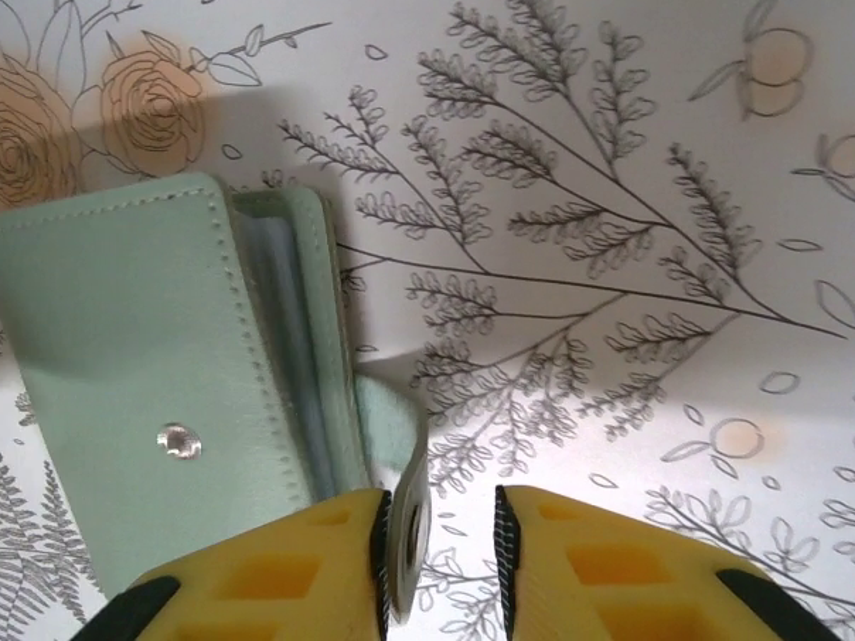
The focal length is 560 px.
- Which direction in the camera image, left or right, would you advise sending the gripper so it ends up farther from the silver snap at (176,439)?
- right
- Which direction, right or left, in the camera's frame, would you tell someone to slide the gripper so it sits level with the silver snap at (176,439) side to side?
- left
